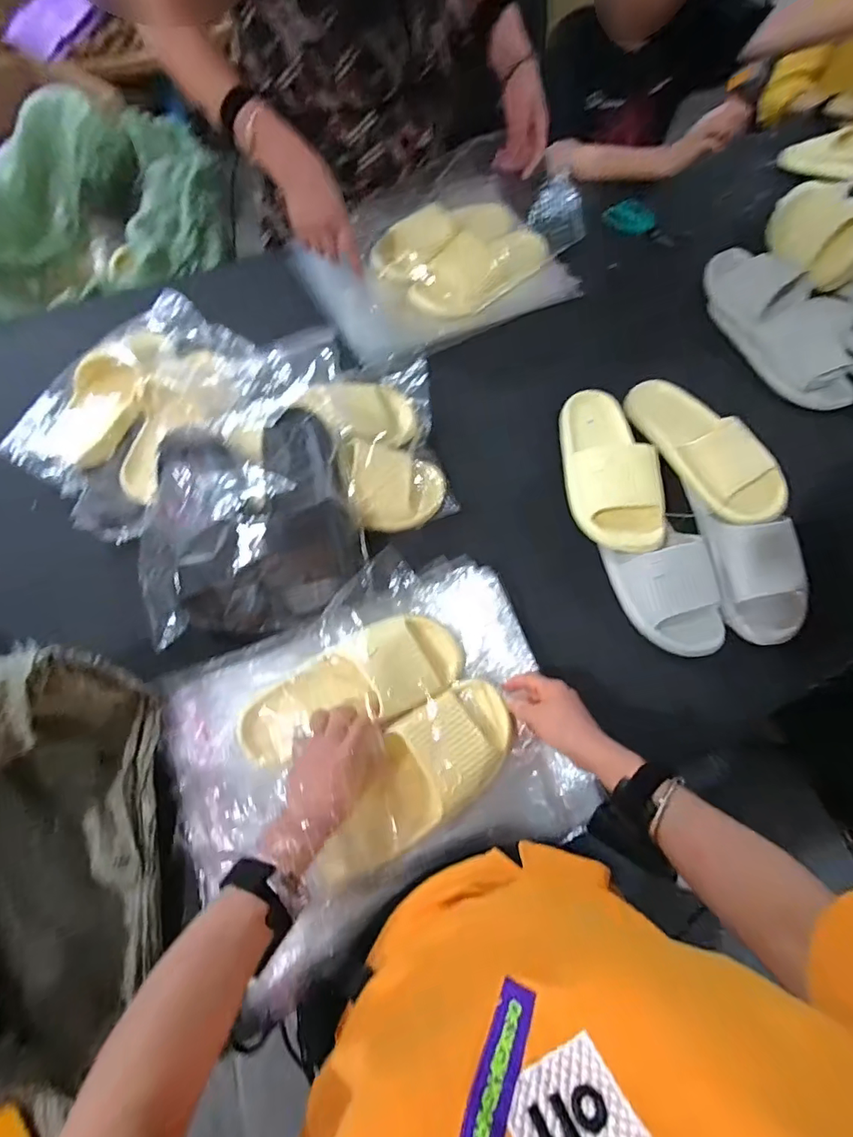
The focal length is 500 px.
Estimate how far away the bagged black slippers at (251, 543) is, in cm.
59.3
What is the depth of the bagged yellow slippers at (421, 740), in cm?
50.8
